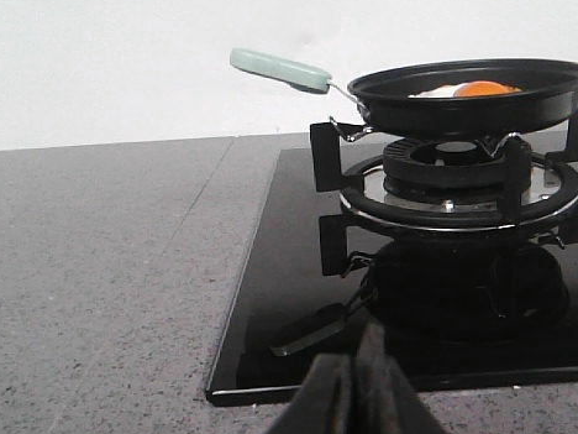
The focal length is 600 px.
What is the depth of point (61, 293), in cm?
35.3
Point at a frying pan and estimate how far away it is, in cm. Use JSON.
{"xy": [383, 111], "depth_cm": 38.0}
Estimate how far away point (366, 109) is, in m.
0.397
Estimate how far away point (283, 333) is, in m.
0.291
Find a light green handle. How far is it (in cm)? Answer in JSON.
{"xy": [304, 77], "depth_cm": 38.5}
